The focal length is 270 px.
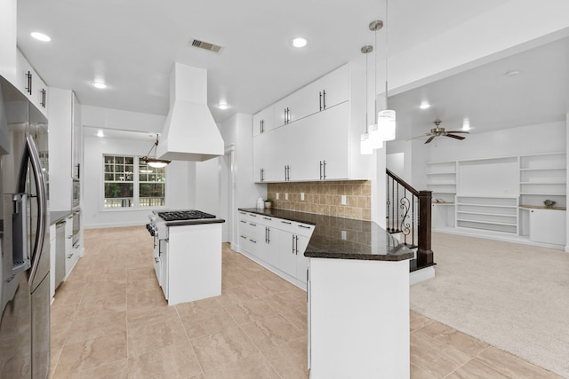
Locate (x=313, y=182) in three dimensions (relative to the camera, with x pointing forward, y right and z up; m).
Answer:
(4.25, 0.46, 0.11)

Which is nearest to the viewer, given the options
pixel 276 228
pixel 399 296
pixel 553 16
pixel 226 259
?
pixel 399 296

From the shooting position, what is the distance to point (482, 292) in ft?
10.6

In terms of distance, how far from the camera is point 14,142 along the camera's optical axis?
120cm

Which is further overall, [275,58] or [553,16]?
[275,58]

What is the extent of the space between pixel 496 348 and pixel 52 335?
12.0 feet

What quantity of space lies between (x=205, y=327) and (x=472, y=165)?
7905 mm

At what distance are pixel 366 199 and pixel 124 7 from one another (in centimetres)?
303

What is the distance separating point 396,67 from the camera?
9.68 ft

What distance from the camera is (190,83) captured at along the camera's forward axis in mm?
3295

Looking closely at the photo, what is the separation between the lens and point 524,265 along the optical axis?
4363mm

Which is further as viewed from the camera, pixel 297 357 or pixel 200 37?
pixel 200 37

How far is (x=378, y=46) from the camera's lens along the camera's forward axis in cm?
275

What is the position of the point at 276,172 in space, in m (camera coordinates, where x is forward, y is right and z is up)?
(4.49, -0.13, 0.28)

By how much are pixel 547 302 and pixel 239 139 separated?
4.94m

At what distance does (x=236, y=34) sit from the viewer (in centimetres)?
260

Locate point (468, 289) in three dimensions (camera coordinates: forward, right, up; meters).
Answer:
(3.31, 2.29, -1.25)

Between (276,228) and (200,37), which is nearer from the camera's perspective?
(200,37)

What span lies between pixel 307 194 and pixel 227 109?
2232 mm

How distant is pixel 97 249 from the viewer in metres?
5.38

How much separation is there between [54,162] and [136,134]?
399cm

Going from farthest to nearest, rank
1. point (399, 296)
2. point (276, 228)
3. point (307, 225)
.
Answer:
1. point (276, 228)
2. point (307, 225)
3. point (399, 296)

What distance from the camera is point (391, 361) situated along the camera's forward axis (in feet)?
5.02
